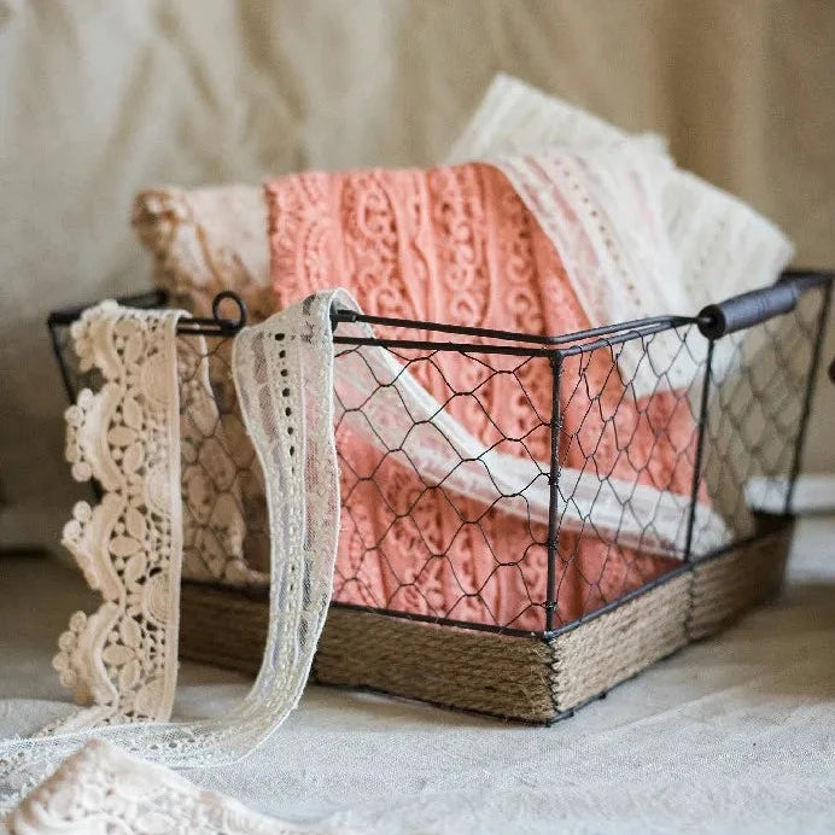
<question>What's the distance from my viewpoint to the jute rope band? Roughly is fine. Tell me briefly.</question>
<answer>Close to 777 millimetres.</answer>
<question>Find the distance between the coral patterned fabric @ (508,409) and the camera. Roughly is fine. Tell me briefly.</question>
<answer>About 836 millimetres.</answer>
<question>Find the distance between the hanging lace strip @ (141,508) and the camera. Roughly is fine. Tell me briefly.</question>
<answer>Looks like 826 millimetres.</answer>
